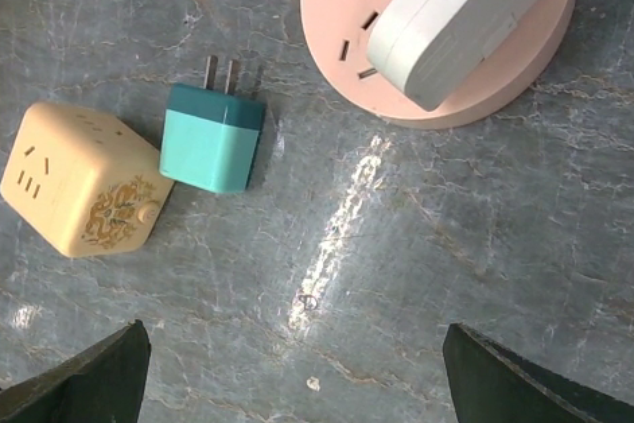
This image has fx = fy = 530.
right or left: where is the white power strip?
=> Right
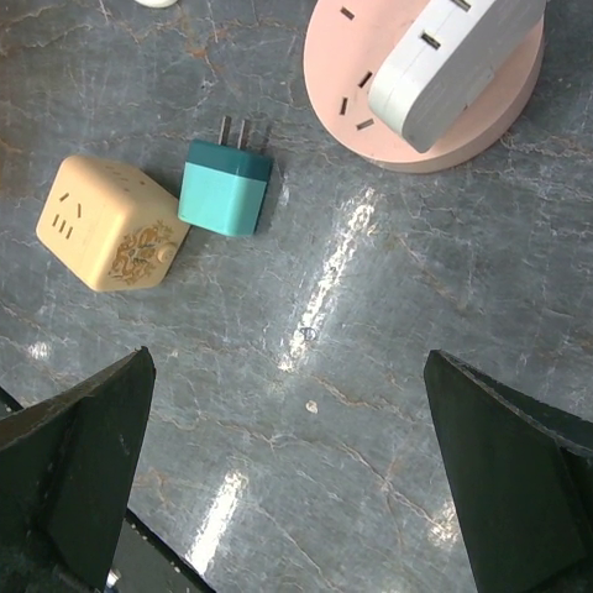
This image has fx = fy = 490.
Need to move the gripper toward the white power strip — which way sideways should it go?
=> Right
